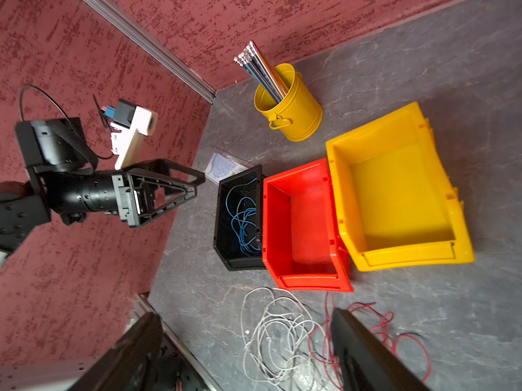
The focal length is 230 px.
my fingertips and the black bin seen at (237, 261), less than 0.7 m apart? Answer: yes
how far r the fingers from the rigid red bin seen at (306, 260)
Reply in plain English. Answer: Distance from the fingertips to the rigid red bin seen at (306, 260): 0.330 m.
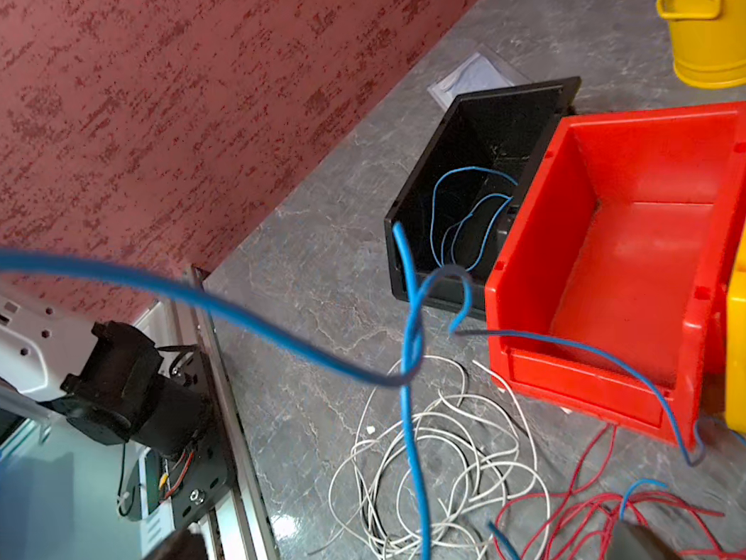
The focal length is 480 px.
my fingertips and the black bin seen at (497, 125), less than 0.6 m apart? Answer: yes
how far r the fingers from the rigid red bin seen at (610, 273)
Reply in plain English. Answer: Distance from the fingertips to the rigid red bin seen at (610, 273): 0.300 m.
